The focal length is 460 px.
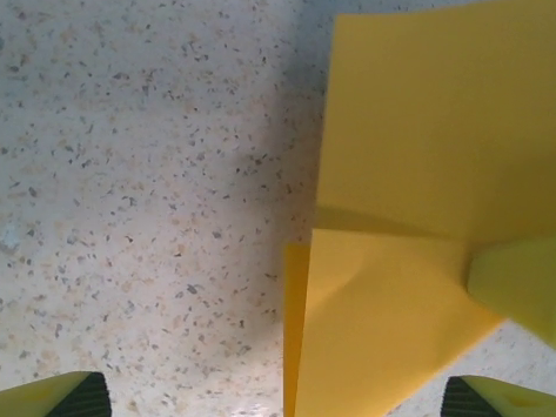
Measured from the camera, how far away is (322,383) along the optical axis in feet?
0.524

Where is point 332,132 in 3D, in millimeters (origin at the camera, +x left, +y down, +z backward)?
(-20, -29, -176)

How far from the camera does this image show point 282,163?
0.740 ft

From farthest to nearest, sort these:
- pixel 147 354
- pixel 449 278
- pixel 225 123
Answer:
pixel 225 123, pixel 147 354, pixel 449 278

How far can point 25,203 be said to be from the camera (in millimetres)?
164

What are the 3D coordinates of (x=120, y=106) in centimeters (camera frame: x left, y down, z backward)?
(6.4, -4.1, -18.6)

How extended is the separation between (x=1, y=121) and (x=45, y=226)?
40 millimetres

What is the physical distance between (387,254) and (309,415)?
6.3 cm

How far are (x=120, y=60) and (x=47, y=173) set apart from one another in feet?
0.180

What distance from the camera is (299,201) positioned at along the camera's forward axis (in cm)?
23.0

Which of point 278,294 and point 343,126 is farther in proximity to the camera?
point 278,294

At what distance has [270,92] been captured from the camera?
0.740 ft

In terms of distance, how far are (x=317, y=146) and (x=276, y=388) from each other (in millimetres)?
122

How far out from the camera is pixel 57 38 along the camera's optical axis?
17.5cm

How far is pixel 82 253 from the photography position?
173mm

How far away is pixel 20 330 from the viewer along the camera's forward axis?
160 mm

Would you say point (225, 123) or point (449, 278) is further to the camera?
point (225, 123)

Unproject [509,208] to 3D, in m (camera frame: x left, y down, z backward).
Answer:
(-0.082, 0.000, -0.163)

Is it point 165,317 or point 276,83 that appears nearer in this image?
point 165,317

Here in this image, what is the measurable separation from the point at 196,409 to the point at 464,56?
0.181 metres

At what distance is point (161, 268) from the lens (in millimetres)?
189

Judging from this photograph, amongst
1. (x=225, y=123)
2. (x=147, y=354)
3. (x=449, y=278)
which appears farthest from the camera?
(x=225, y=123)

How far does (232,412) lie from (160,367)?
0.041 m
